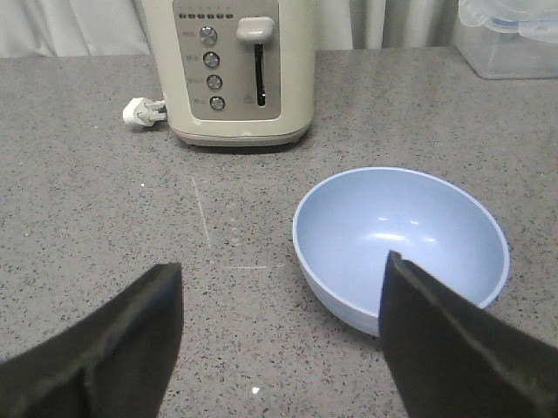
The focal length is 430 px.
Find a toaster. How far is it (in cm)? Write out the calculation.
Pixel: (235, 60)
Edges: (159, 73), (314, 73)
Size in pixels = 314 - 159 = 155 px
Actual size ≈ 13.8 cm
Depth = focal length * actual size / size in pixels = 430 * 13.8 / 155 = 38.3 cm
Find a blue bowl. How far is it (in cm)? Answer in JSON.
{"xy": [361, 213], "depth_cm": 33.3}
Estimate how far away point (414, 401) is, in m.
0.094
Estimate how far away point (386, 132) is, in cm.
45.8
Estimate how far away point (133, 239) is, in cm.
35.1
